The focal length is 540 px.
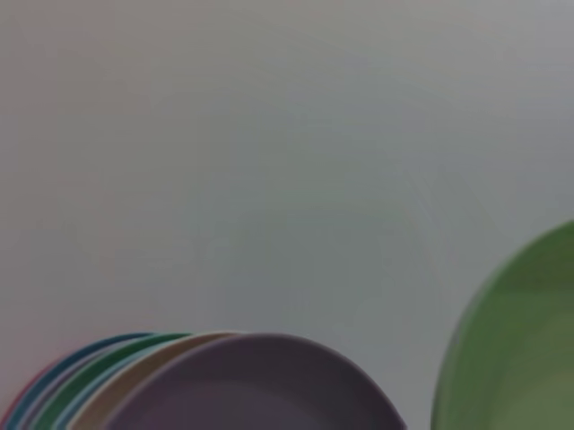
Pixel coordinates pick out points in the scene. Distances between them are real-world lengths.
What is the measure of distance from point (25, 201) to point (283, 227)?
0.702 ft

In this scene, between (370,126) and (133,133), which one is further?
(370,126)

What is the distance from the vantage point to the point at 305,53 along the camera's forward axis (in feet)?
1.765

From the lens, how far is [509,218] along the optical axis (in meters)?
0.581

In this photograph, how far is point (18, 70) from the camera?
43.7cm

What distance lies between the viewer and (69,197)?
1.438 feet

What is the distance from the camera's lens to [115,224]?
1.476ft

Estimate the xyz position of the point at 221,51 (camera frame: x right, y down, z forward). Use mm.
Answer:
(-55, -155, 510)

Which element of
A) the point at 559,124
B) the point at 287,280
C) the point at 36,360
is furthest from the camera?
the point at 559,124

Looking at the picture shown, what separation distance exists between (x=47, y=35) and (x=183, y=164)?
150 millimetres

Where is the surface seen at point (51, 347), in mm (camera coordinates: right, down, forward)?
(-172, 98, 414)

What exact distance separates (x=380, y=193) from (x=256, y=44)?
0.187 metres

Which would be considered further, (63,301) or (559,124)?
(559,124)

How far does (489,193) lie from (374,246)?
14.9cm

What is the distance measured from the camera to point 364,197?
532 mm

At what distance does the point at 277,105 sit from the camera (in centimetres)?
52.0

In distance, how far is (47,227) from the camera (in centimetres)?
42.7

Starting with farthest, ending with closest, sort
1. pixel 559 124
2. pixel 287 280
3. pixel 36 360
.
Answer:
1. pixel 559 124
2. pixel 287 280
3. pixel 36 360

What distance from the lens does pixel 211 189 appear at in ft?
1.591

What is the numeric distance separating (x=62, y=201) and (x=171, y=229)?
89mm

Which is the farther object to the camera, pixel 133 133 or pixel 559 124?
pixel 559 124

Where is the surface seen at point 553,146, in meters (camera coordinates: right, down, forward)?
(0.304, -0.079, 0.615)

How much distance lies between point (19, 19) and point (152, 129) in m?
0.133
